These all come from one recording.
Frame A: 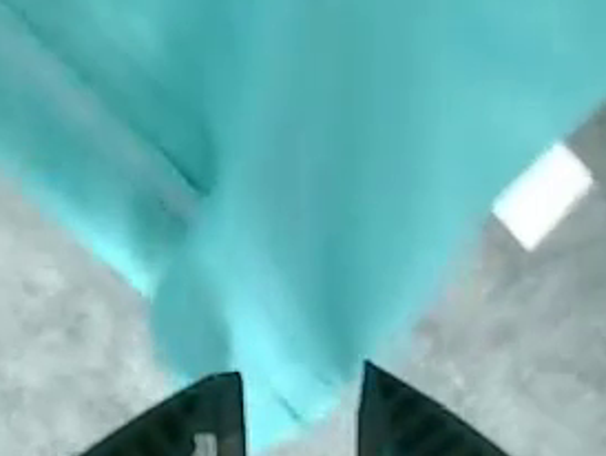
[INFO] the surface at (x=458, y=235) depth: 15.8 cm
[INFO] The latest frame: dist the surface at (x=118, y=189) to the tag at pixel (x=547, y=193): 6.7 cm
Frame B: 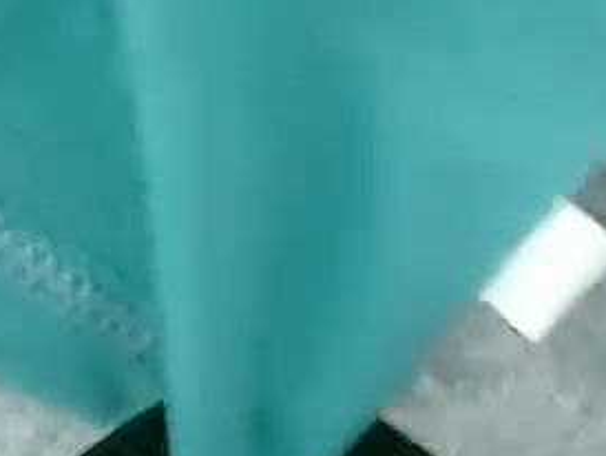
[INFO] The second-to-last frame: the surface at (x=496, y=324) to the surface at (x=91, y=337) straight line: 6.7 cm
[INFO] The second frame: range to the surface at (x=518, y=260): 11.6 cm
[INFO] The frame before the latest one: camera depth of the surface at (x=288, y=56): 14.0 cm
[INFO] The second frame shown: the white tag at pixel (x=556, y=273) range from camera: 11.8 cm
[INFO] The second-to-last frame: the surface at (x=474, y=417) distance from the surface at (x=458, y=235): 3.9 cm
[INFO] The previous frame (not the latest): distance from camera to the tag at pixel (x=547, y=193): 15.9 cm
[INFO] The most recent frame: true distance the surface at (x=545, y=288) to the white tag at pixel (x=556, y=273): 0.2 cm
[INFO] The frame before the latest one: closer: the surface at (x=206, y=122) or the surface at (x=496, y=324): the surface at (x=206, y=122)
